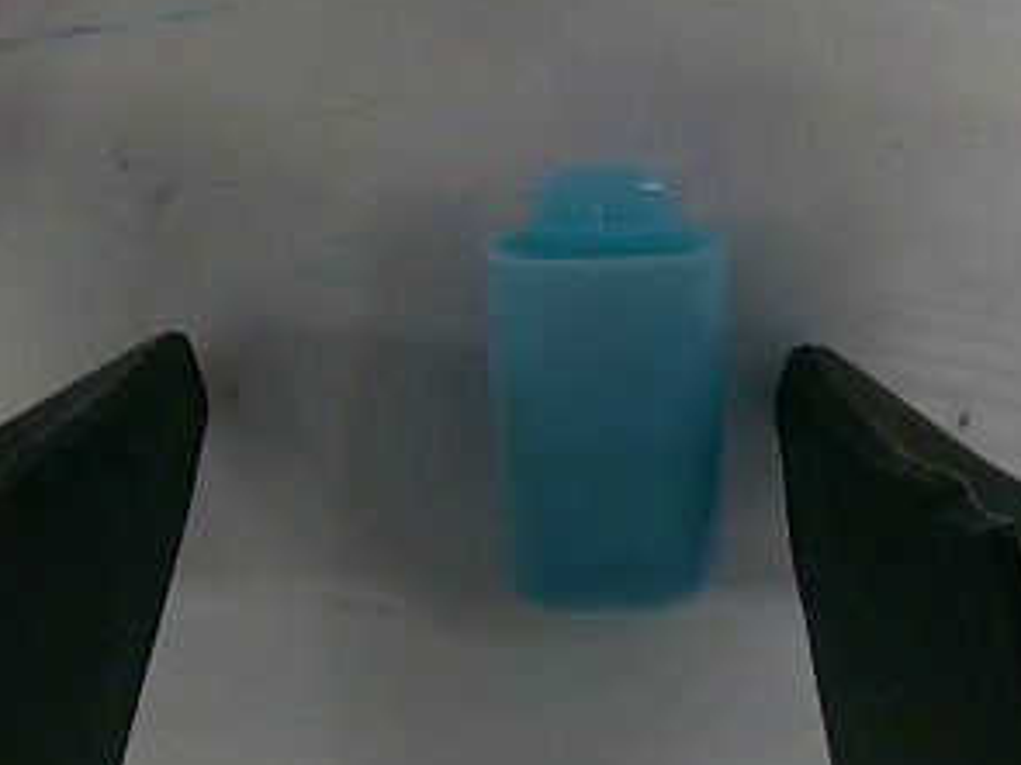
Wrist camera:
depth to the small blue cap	5in.
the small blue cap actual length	2in.
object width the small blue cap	1in.
